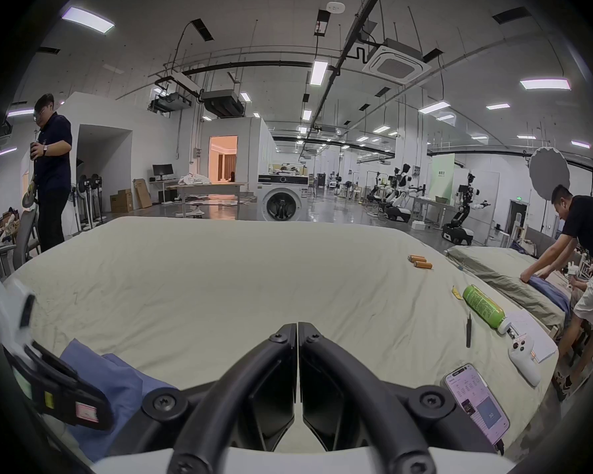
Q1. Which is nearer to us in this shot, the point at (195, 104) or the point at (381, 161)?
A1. the point at (195, 104)

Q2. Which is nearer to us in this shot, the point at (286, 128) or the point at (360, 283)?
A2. the point at (360, 283)

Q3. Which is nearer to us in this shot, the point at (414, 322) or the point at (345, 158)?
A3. the point at (414, 322)

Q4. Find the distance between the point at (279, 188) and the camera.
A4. approximately 2.1 m

